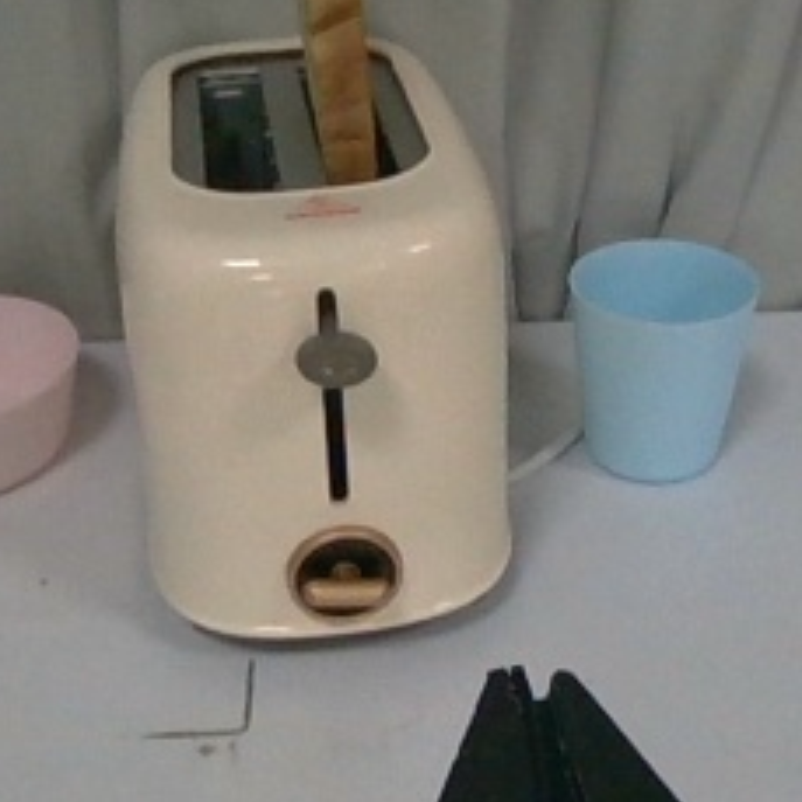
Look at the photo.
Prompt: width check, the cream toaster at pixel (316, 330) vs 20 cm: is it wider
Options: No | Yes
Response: No

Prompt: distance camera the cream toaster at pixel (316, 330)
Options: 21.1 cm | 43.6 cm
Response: 43.6 cm

